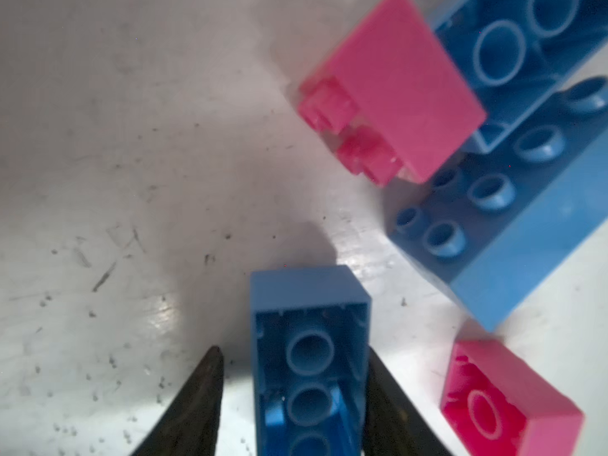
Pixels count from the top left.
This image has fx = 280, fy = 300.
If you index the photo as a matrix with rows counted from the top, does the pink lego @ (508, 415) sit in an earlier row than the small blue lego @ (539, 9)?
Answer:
no
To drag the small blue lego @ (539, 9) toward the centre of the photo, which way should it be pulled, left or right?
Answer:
left
